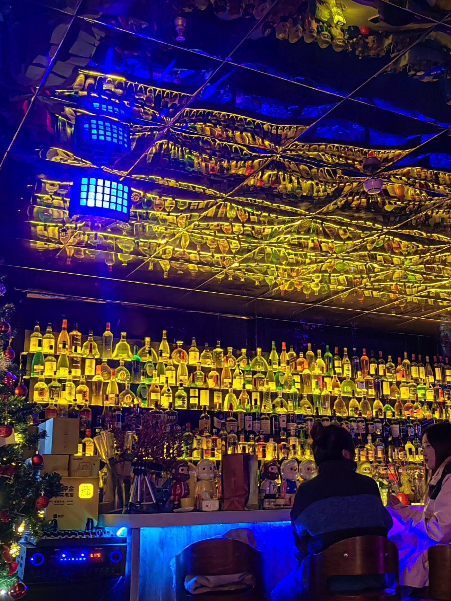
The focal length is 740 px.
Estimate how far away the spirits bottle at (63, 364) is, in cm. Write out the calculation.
Endpoints: (65, 349), (62, 378)
Real size ≈ 23.0 cm
Apparent size = √((65 − 62)² + (378 − 349)²) = 29 px
Distance = focal length × real size / apparent size = 740 × 23.0 / 29 = 586.9 cm
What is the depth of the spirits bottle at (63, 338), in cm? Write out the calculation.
Endpoints: (62, 321), (60, 353)
Real size ≈ 25.9 cm
Apparent size = √((62 − 60)² + (353 − 321)²) = 32 px
Distance = focal length × real size / apparent size = 740 × 25.9 / 32 = 598.9 cm
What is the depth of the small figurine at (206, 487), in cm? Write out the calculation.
Endpoints: (205, 458), (207, 511)
Real size ≈ 29.9 cm
Apparent size = √((207 − 205)² + (511 − 458)²) = 53 px
Distance = focal length × real size / apparent size = 740 × 29.9 / 53 = 417.5 cm
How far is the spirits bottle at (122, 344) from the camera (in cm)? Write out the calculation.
Endpoints: (122, 331), (122, 361)
Real size ≈ 24.5 cm
Apparent size = 361 − 331 = 30 px
Distance = focal length × real size / apparent size = 740 × 24.5 / 30 = 604.3 cm
